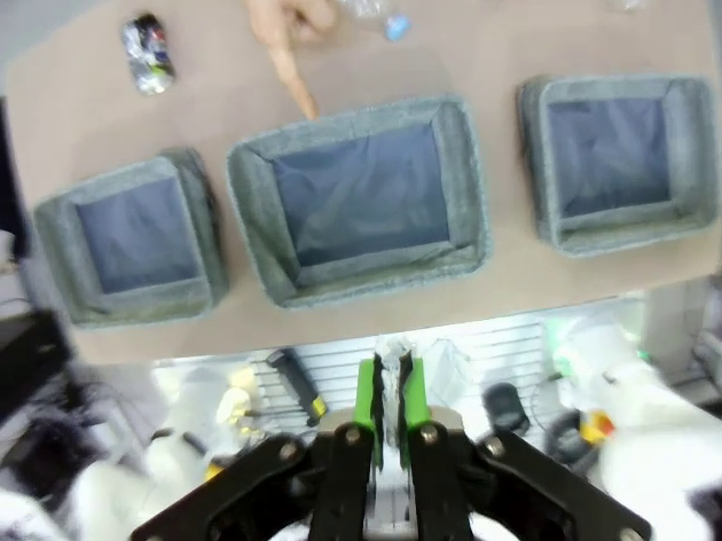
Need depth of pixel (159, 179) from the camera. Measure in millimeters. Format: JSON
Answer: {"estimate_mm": 538}
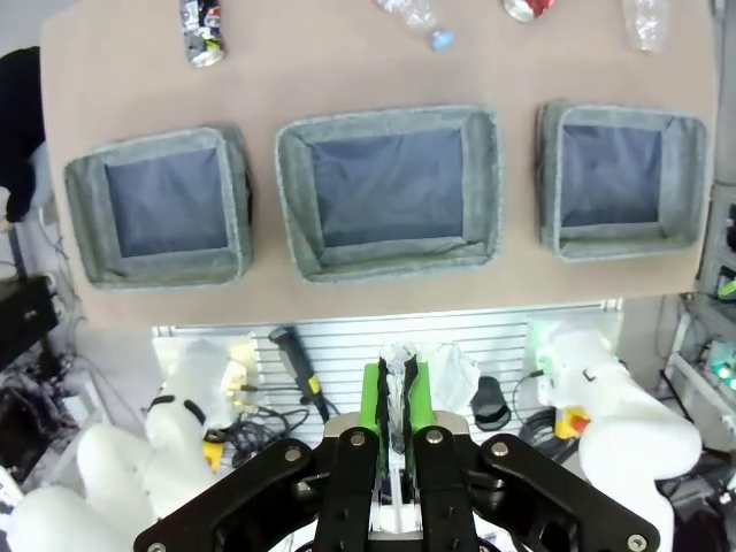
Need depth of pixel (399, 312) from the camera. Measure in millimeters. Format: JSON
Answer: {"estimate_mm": 677}
